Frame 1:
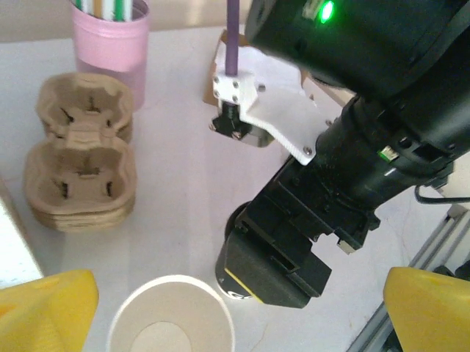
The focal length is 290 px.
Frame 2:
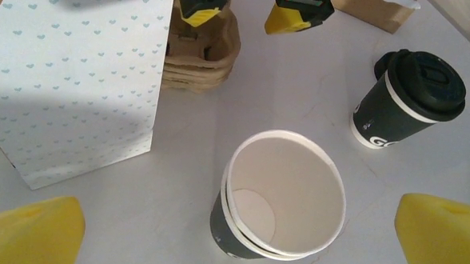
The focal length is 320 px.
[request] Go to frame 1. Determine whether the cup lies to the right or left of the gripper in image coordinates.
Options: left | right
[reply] left
